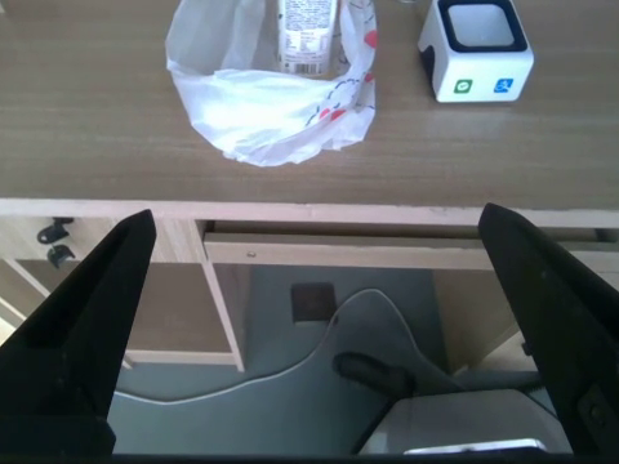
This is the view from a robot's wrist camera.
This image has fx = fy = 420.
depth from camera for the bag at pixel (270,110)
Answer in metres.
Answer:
The bag at pixel (270,110) sits about 0.387 m away.
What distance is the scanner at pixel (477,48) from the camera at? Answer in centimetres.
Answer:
47.1 cm from the camera.
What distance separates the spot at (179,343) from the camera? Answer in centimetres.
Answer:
It's roughly 91.7 cm from the lens.
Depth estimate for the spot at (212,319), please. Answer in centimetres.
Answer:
It's roughly 95.3 cm from the lens.
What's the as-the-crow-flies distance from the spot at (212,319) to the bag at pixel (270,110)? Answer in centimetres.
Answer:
Approximately 67.0 cm.
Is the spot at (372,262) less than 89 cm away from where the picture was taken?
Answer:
Yes
